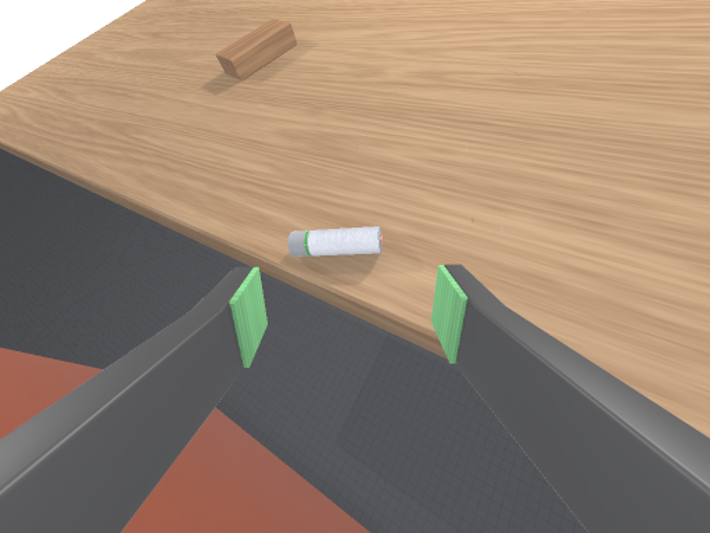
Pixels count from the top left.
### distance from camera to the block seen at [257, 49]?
approx. 293 mm

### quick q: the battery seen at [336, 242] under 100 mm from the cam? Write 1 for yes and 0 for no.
0

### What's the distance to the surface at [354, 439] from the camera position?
approx. 860 mm

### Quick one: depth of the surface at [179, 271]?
approx. 1355 mm

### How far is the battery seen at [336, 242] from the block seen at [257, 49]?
approx. 268 mm

